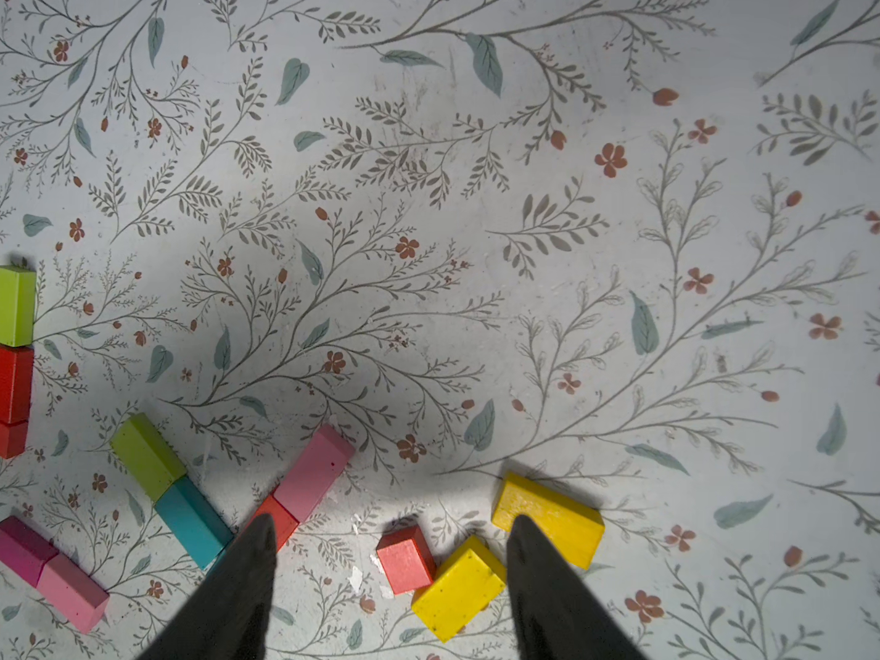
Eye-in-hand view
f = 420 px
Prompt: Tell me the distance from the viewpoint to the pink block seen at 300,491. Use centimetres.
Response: 29.0 cm.

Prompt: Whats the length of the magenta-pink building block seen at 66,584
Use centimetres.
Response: 6.5 cm.

